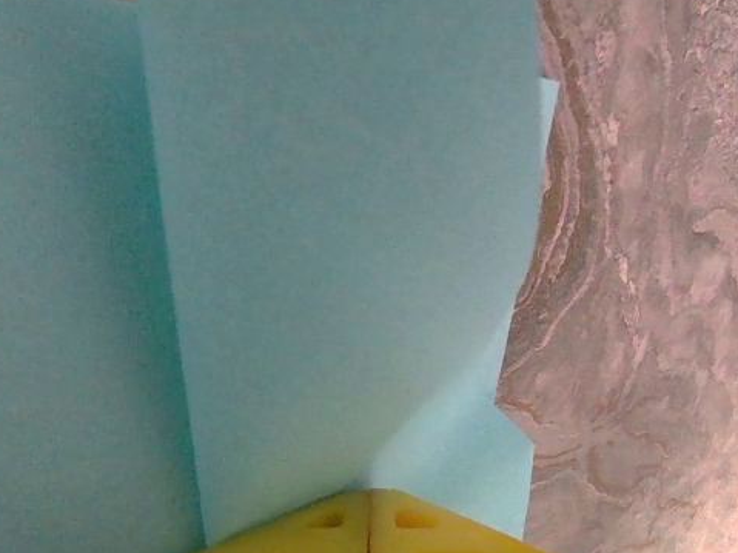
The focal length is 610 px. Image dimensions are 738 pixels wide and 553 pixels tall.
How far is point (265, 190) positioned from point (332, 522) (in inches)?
1.78

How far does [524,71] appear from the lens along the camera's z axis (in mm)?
83

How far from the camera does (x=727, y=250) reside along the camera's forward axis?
0.173m

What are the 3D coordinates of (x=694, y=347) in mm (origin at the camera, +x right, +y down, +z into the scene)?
(96, 21, 179)

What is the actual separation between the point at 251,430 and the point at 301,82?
0.130 feet

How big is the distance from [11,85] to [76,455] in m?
0.035

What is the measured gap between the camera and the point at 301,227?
0.216ft

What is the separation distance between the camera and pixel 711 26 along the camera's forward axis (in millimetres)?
124

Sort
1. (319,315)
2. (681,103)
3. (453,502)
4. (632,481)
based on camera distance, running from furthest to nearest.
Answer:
(632,481)
(681,103)
(453,502)
(319,315)

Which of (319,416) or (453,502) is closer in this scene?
(319,416)

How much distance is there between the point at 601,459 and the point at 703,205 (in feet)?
0.226

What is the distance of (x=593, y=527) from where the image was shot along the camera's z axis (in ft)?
0.552

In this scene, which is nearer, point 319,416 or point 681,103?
point 319,416

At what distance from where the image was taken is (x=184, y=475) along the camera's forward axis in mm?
68

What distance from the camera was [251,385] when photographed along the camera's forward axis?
69 millimetres

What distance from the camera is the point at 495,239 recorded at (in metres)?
0.090

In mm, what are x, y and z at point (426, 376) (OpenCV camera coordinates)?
(8, 15, 88)

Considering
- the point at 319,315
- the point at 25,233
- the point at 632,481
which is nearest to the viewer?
the point at 25,233

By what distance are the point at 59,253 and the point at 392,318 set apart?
41mm

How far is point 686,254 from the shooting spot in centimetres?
15.3

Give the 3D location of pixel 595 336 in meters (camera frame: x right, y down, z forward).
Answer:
(0.049, 0.013, 0.131)

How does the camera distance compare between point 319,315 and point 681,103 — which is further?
point 681,103

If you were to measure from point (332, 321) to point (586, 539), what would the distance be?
134 mm
